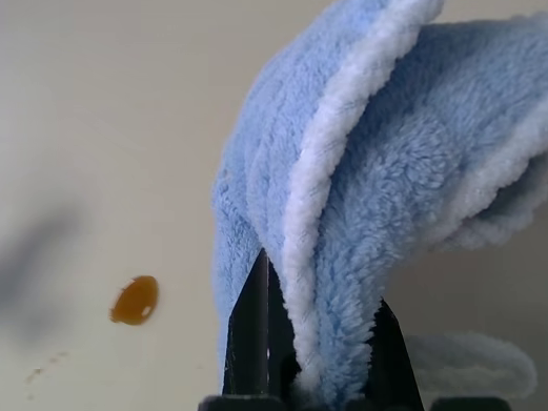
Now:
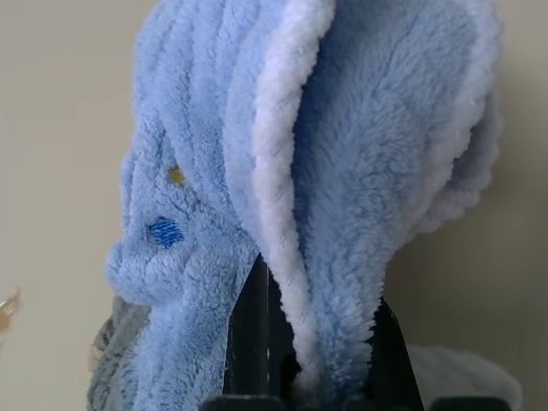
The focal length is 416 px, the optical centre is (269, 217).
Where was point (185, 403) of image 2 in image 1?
hidden
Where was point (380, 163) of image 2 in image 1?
moved
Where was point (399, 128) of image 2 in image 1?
moved
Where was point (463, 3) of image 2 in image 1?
moved
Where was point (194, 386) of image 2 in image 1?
hidden
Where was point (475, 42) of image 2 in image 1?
moved
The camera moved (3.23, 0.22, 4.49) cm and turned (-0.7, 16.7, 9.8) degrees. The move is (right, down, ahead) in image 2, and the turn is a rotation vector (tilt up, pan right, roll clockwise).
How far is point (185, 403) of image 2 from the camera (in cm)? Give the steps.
Match in image 1: hidden, so can't triangulate
Estimated depth ≈ 10.8 cm
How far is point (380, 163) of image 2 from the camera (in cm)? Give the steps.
Match in image 1: it moved, so can't triangulate
Estimated depth ≈ 7.9 cm
